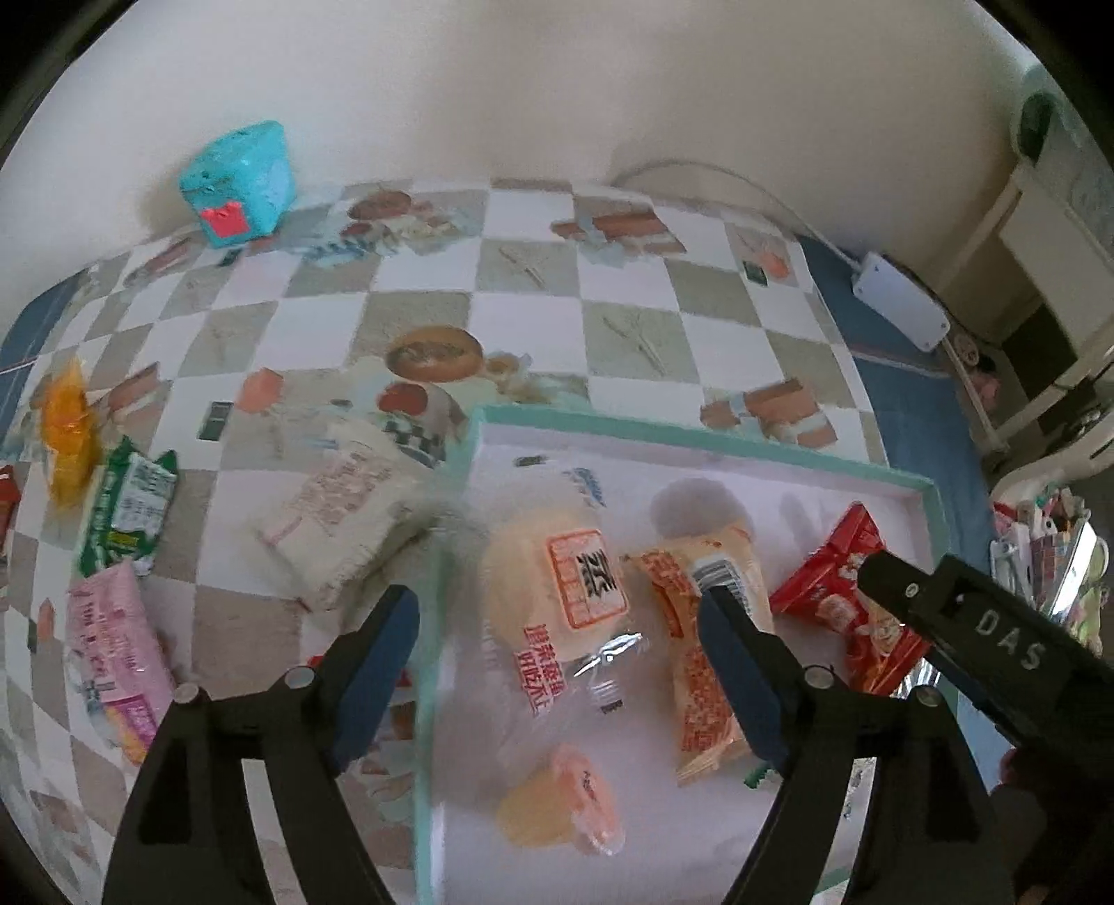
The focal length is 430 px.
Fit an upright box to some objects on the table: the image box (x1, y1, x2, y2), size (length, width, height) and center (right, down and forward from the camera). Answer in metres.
white snack packet: [252, 419, 437, 612], [0.077, 0.073, 0.019], [-0.095, 0.021, 0.168] m

